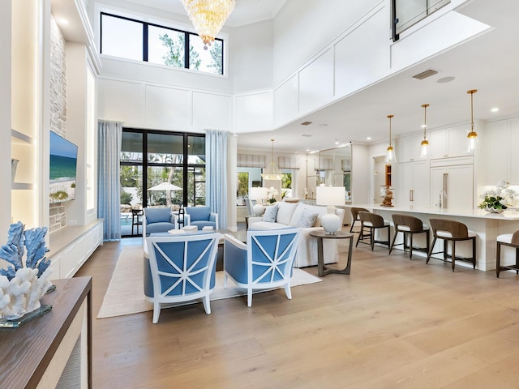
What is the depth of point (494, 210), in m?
4.180
